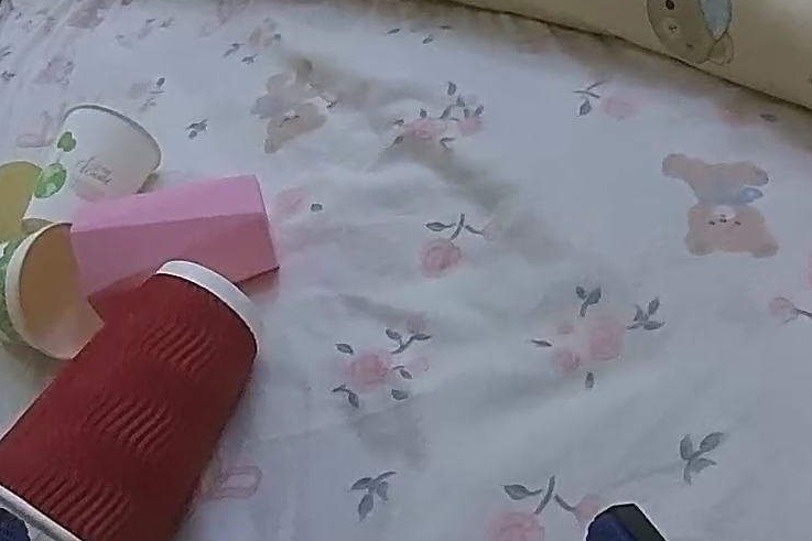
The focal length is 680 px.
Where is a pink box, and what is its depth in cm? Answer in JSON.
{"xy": [214, 220], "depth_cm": 32.0}
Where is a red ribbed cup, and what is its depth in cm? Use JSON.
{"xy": [104, 464], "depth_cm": 23.8}
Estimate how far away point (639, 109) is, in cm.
31.2
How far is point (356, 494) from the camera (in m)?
0.269
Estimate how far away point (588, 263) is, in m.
0.283
